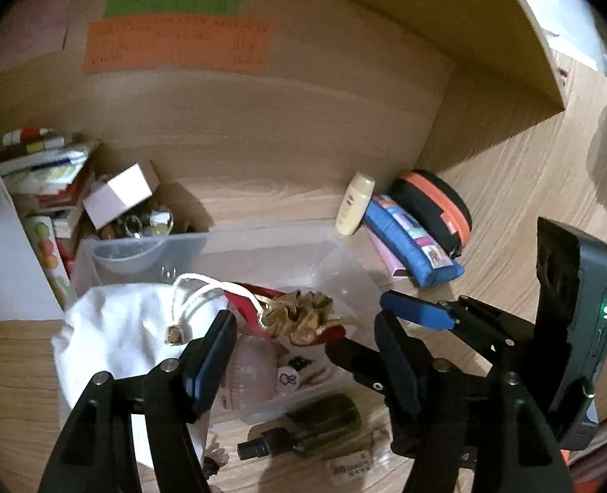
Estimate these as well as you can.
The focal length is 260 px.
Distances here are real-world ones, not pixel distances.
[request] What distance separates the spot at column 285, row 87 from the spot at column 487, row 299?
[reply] Approximately 16.6 inches
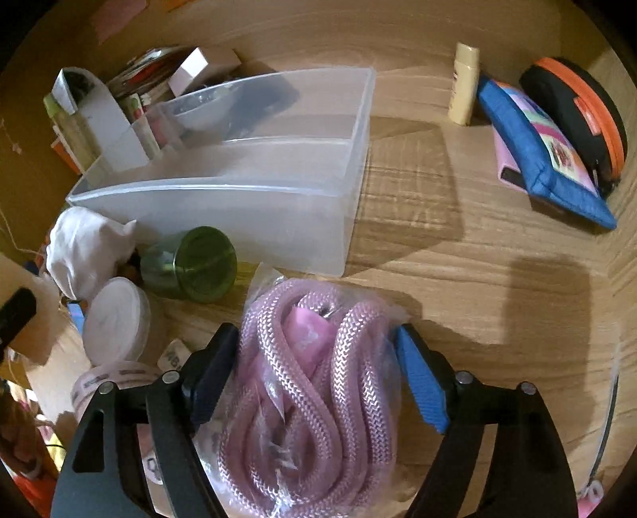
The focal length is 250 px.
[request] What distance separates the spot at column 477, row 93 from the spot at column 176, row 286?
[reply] Approximately 12.7 inches
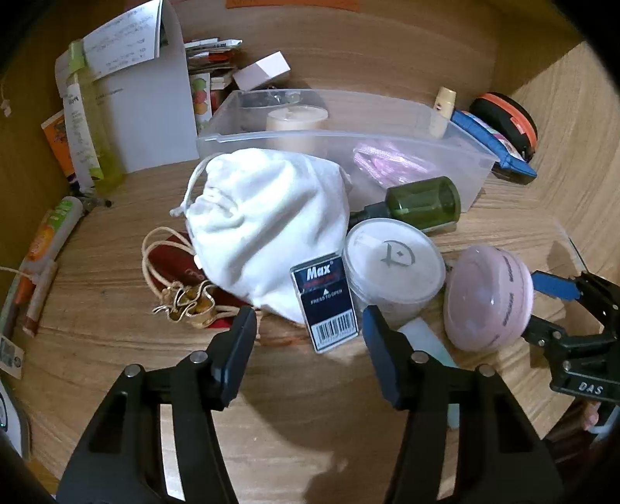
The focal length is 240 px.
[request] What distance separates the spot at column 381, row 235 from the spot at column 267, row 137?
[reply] Approximately 3.6 inches
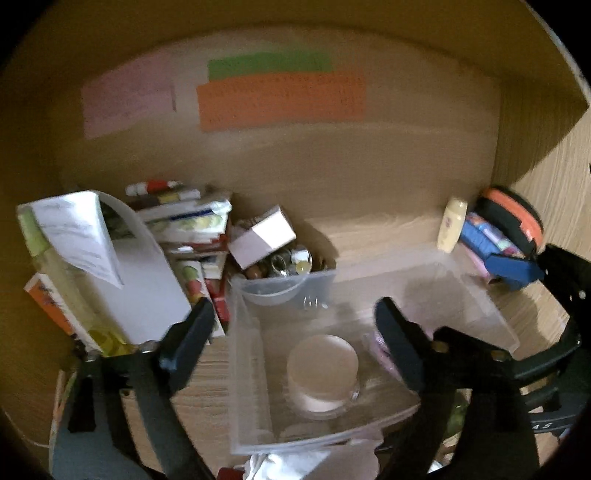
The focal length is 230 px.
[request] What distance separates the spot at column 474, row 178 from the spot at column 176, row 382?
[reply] Approximately 19.6 inches
